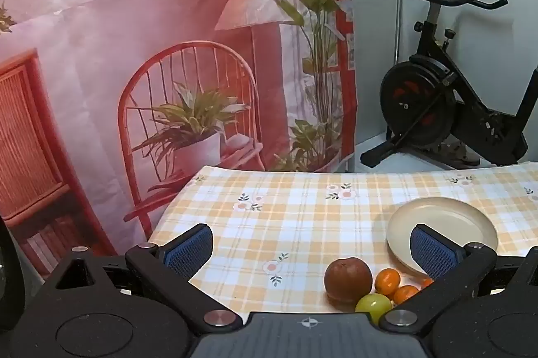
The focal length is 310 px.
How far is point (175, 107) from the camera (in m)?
0.676
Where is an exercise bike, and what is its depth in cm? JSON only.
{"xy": [430, 101], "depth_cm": 143.1}
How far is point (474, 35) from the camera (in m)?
1.380
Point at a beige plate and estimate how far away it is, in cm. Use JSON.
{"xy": [459, 222], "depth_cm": 50.7}
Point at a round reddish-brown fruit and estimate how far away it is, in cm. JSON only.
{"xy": [347, 277], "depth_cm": 37.4}
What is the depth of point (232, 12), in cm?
71.1
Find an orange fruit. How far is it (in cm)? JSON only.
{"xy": [389, 277], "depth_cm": 39.5}
